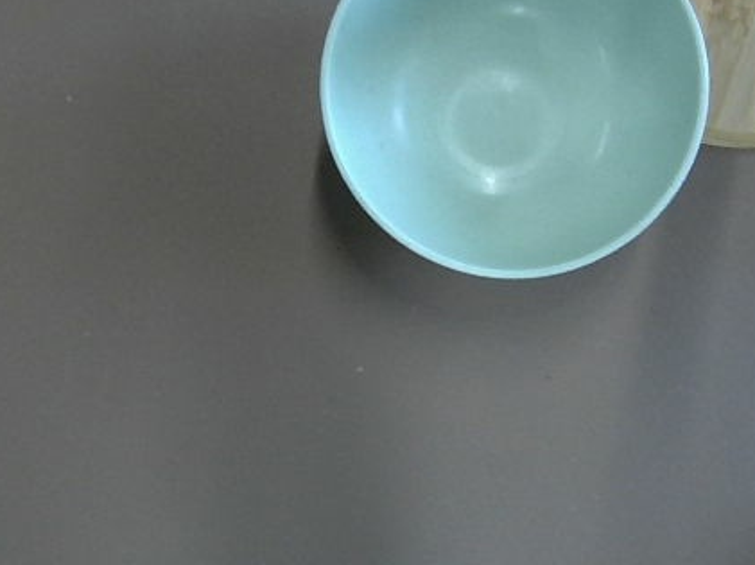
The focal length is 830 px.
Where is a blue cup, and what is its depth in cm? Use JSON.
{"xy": [515, 61], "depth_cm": 33.3}
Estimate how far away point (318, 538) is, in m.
0.342
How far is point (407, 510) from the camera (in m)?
0.342
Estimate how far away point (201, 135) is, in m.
0.342
